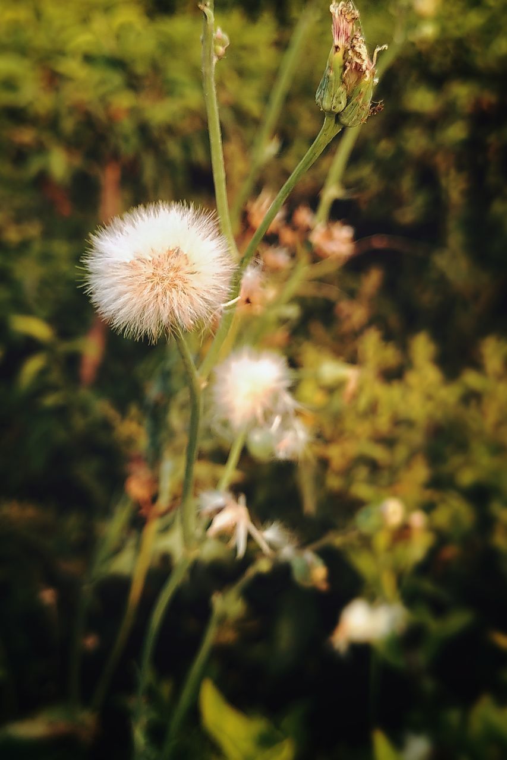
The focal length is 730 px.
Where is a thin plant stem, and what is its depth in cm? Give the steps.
Location: (263, 228)
Edges: (200, 374), (327, 117)
Apparent span = √((327 - 200)² + (374 - 117)²) = 287 px
Physical span ≈ 4.2 cm
Distance = focal length · physical span / apparent span = 730 · 4.2 / 287 = 10.7 cm
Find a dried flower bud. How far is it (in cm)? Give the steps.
Location: (333, 240)
Edges: (309, 238), (353, 243)
Apparent span = √((353 - 309)² + (243 - 238)²) = 44 px
Physical span ≈ 1.2 cm
Distance = focal length · physical span / apparent span = 730 · 1.2 / 44 = 19.9 cm
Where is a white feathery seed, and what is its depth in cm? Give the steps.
Location: (157, 269)
Edges: (87, 292), (226, 246)
Apparent span = √((226 - 87)² + (292 - 246)²) = 146 px
Physical span ≈ 2.4 cm
Distance = focal length · physical span / apparent span = 730 · 2.4 / 146 = 12.0 cm
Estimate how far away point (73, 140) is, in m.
0.268
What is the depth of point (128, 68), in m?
0.252
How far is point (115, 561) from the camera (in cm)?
23.2
